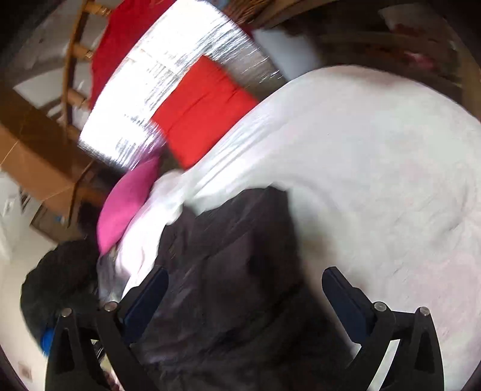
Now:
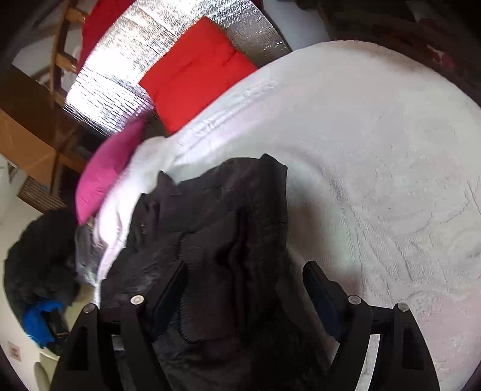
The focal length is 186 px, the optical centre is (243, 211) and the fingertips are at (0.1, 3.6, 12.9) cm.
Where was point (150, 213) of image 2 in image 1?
[178, 240]
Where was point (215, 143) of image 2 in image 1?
[229, 176]
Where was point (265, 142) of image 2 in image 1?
[273, 173]
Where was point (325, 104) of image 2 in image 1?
[318, 135]
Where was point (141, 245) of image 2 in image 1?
[172, 267]
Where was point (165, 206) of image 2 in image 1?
[192, 232]
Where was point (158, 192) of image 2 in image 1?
[183, 221]
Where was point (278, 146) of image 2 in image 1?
[285, 176]
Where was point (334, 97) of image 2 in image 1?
[325, 127]
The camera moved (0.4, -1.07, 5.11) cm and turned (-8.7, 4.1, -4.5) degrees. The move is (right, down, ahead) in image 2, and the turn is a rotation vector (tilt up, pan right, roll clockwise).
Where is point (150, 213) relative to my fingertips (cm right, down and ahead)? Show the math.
Same point in image 1: (178, 240)
Lens distortion: too large to triangulate
Depth ≈ 30.9 cm
Right of the camera ≈ -17.1 cm
Down from the camera ≈ 0.4 cm
Offset = (right, down, depth) - fingertips = (-17.1, 0.4, 30.9) - (0.1, 3.6, 12.9) = (-17.2, -3.2, 18.0) cm
If I closed now, would that point be between the fingertips? no
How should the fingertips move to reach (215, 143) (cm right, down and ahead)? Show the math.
Same point in image 1: (229, 176)
Lens distortion: small
Without the rotation = (229, 176) rotated by (8.7, -4.1, 4.5) degrees = (219, 144)
Parallax in x = 219 - 215 = 4 px, too small to triangulate
Depth ≈ 30.5 cm
Right of the camera ≈ -4.9 cm
Down from the camera ≈ -11.9 cm
Offset = (right, down, depth) - fingertips = (-4.9, -11.9, 30.5) - (0.1, 3.6, 12.9) = (-5.0, -15.5, 17.6) cm
If I closed now, would that point be between the fingertips? no
